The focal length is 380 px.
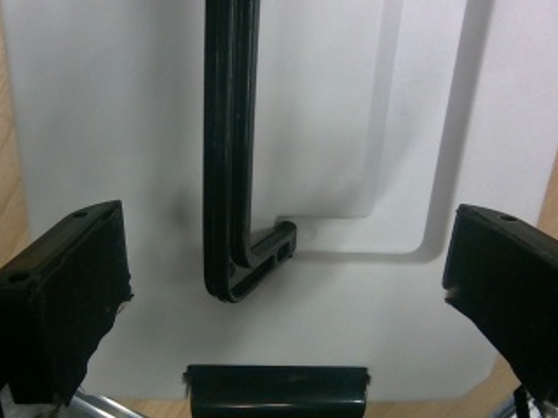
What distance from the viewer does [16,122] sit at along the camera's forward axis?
0.123 m

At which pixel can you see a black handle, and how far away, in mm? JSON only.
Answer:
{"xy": [231, 157], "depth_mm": 86}

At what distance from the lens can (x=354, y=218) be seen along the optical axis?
0.146 meters

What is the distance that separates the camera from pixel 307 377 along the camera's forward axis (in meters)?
0.156

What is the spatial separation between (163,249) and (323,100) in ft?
0.265

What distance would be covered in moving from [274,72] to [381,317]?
0.342 ft

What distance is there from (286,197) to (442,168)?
0.058 metres

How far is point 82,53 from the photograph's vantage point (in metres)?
0.122

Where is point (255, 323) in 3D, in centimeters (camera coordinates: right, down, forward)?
(-1.0, 4.6, 15.3)

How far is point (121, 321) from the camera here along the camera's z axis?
14.8 cm

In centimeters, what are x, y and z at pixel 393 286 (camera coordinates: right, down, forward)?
(4.5, 3.1, 15.4)

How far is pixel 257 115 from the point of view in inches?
5.26

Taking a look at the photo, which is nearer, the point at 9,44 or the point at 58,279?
the point at 58,279

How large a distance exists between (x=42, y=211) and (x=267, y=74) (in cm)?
9.6

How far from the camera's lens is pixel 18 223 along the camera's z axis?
149 mm

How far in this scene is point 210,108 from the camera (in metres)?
0.083

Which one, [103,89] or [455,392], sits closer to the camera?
[103,89]

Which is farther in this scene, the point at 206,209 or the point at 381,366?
the point at 381,366
